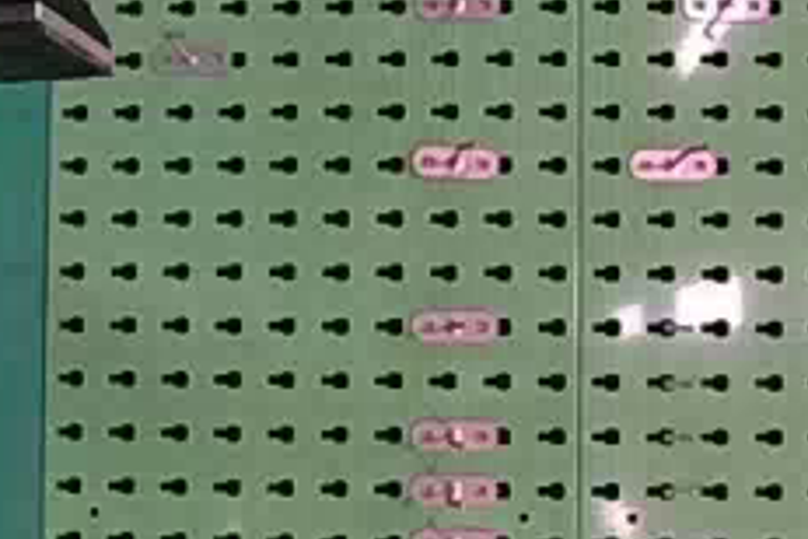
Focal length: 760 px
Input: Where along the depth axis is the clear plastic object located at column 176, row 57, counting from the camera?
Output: Maybe 70.5 centimetres.
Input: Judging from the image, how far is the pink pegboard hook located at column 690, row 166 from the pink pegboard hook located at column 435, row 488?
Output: roughly 37.8 centimetres
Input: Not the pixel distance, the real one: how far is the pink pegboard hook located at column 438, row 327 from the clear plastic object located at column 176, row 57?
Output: I'd say 35.3 centimetres.
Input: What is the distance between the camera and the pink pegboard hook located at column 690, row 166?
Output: 69.4 centimetres.
